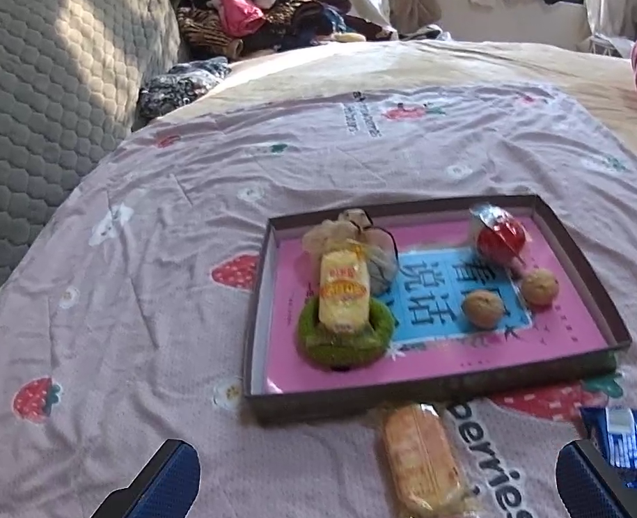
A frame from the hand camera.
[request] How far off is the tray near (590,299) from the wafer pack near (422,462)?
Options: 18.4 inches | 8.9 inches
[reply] 8.9 inches
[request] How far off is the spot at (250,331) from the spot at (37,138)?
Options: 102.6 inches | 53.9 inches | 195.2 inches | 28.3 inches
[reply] 28.3 inches
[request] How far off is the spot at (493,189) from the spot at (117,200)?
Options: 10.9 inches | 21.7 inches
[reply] 21.7 inches
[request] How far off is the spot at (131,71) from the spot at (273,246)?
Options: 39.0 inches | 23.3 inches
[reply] 39.0 inches
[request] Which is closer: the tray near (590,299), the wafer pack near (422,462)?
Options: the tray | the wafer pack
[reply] the wafer pack
